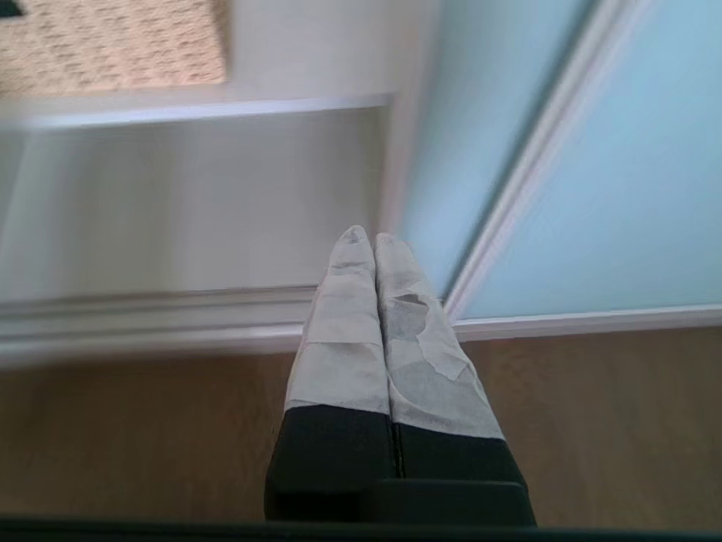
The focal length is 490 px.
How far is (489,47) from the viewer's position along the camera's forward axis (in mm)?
370

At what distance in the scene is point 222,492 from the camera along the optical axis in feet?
2.580

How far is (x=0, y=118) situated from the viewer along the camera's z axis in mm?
463

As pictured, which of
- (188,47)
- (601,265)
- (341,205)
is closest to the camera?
(188,47)

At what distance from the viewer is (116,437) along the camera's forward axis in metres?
0.819

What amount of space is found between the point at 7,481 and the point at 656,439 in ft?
3.722

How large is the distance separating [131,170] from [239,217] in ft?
0.858

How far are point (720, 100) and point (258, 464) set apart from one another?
766mm

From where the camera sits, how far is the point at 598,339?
3.118ft

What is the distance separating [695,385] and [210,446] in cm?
88.8

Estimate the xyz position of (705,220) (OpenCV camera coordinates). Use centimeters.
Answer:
(39.7, -5.9, 59.0)

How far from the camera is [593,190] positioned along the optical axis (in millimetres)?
505

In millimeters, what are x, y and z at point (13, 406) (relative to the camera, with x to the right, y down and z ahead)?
(-632, 248, 834)

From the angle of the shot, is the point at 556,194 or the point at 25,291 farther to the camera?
the point at 25,291

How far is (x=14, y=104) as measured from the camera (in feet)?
1.524

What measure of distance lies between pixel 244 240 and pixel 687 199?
67.5 centimetres

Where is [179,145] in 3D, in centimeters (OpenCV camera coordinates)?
(-38.3, -26.3, 99.8)

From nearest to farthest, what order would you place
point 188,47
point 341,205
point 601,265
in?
1. point 188,47
2. point 601,265
3. point 341,205

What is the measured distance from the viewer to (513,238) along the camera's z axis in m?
0.586

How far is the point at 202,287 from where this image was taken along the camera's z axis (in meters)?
0.864

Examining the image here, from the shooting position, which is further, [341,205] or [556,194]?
[341,205]

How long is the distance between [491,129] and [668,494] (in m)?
0.758
